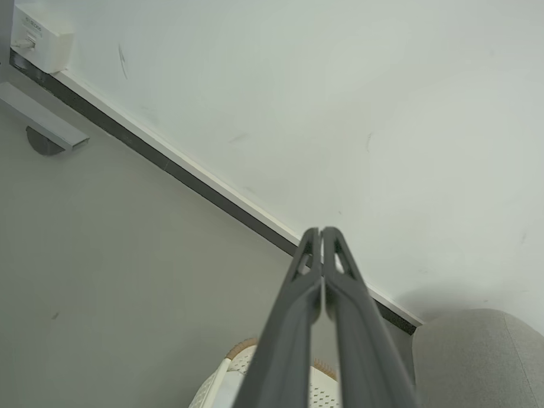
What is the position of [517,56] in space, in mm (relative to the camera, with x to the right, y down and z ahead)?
(391, -240, 405)

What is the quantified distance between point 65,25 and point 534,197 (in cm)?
98.6

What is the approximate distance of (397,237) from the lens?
658 millimetres

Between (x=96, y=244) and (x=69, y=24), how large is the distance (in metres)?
0.428

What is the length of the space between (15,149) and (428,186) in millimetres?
791

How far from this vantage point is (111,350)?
17.94 inches

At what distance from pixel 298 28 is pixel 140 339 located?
572 mm

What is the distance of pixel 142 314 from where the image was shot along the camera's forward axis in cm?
50.7

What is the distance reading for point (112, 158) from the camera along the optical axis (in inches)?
26.48

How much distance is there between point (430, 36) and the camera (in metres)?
0.431

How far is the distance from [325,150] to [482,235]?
1.347ft

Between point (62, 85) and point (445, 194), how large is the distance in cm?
84.1

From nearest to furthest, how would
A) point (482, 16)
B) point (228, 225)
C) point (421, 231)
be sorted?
point (482, 16) < point (421, 231) < point (228, 225)

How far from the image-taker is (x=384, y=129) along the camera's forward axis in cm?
53.1

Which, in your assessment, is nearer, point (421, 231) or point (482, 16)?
point (482, 16)

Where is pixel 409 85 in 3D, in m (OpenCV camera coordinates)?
(0.240, -0.209, 0.478)

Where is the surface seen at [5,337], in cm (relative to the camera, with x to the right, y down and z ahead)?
(-35.1, 17.6, 40.7)

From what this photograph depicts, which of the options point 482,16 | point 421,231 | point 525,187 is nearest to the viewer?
point 482,16

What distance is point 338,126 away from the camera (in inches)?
21.88

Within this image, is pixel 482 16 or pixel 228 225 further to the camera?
pixel 228 225

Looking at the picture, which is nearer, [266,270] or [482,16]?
[482,16]

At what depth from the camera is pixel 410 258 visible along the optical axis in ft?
2.234

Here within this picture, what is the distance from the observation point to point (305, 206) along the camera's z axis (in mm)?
684
